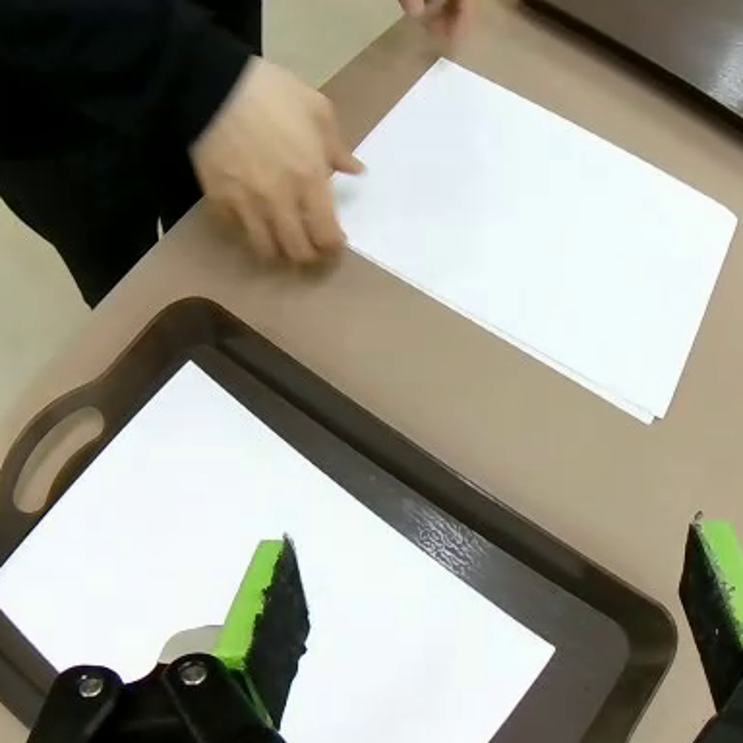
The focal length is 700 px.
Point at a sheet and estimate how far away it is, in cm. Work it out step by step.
Location: (558, 240)
Endpoints: (370, 133), (699, 322)
Span in pixels = √((699 - 370)² + (322 - 133)²) = 379 px
Physical span ≈ 29.9 cm
Depth = focal length · physical span / span in pixels = 700 · 29.9 / 379 = 55.2 cm
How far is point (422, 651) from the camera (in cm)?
38.6
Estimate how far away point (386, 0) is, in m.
1.916
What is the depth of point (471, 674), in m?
0.384
